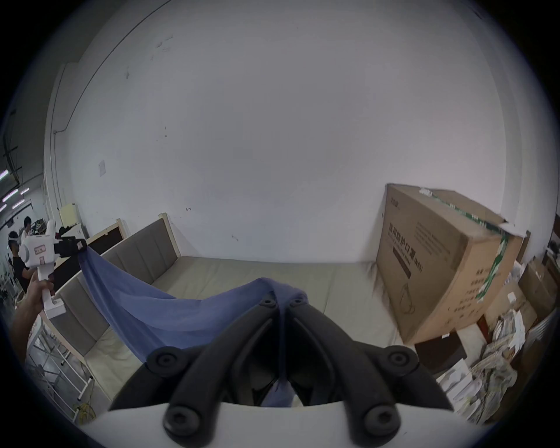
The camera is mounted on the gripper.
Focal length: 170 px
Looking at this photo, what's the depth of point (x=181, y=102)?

748 millimetres or so.

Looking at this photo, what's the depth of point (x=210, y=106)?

747 millimetres or so.

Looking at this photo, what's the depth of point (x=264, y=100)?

703 millimetres or so.

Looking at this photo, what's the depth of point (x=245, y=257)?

1116 millimetres or so.

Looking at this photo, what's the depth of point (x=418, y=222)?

485 millimetres or so.

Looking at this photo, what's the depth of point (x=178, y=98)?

736 millimetres or so.

